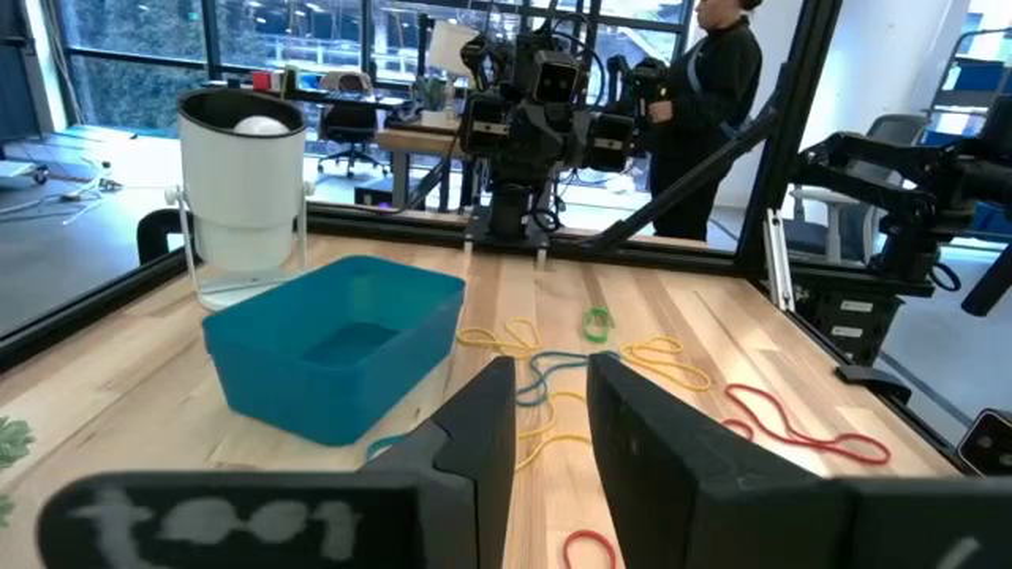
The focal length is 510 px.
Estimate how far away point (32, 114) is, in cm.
377.0
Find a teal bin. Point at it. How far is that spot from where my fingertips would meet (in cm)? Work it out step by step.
Where the fingertips would meet: pixel (557, 379), depth ≈ 11.0 cm
Teal bin: pixel (324, 348), depth ≈ 45.7 cm
Forward = object depth − fingertip depth = 45.7 − 11.0 = 34.7 cm
Right of the fingertips ≈ -17.5 cm
Down from the fingertips ≈ 3.3 cm
Distance = √(forward² + right² + down²) = √(34.7² + (-17.5)² + 3.3²) = 39.0 cm
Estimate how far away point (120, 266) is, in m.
2.58
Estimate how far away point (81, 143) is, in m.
3.97
